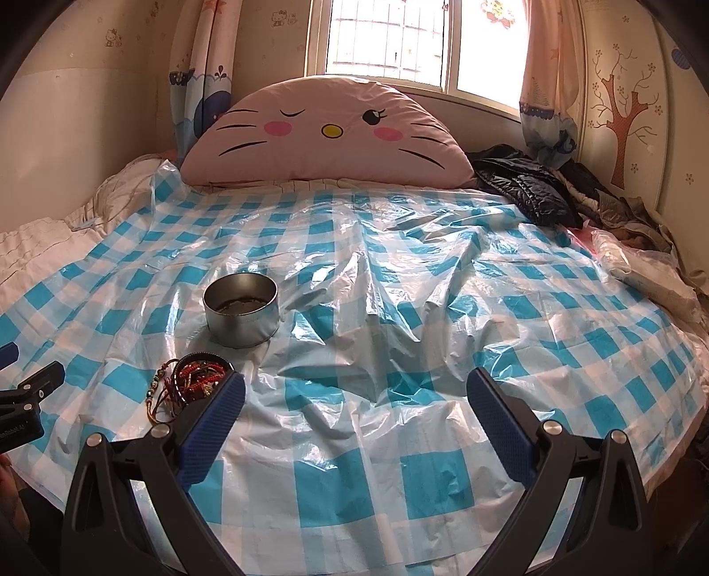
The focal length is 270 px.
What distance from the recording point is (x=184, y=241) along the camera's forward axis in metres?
0.54

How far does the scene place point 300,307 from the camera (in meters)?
0.36

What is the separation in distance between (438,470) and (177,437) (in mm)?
192

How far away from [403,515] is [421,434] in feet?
0.24

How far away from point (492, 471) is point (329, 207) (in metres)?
0.70

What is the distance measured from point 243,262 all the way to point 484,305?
0.40 metres

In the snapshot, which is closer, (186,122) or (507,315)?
(507,315)

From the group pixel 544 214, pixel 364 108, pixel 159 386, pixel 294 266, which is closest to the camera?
pixel 159 386

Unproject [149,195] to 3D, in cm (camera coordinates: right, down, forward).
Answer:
(-60.8, -30.0, 59.0)

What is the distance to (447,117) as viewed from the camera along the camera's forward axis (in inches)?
39.14

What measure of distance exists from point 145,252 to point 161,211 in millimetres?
232

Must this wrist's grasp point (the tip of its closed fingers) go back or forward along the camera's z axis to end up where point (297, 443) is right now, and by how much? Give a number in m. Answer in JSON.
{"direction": "forward", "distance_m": 0.063}

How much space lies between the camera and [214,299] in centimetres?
33.3

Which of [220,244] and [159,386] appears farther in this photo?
[220,244]

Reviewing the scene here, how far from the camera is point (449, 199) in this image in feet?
2.63

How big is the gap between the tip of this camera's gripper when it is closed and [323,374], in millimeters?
159

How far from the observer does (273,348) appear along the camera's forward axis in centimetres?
29.7

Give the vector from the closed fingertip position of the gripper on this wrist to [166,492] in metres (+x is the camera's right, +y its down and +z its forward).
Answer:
(-0.046, 0.009, -0.089)

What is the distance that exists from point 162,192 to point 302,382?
30.40 inches

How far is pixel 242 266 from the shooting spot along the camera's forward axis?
43.9cm

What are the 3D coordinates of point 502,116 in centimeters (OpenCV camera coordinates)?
(72.0, -89.3, 98.0)

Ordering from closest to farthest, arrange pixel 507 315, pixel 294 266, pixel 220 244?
pixel 507 315, pixel 294 266, pixel 220 244

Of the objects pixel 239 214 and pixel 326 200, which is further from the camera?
pixel 326 200

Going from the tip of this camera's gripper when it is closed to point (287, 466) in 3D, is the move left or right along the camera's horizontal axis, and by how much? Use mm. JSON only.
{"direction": "left", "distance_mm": 53}

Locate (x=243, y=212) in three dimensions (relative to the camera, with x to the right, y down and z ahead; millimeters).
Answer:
(-322, -245, 711)

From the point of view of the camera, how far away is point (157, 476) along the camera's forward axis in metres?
0.04

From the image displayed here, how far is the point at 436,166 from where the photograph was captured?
85.6cm
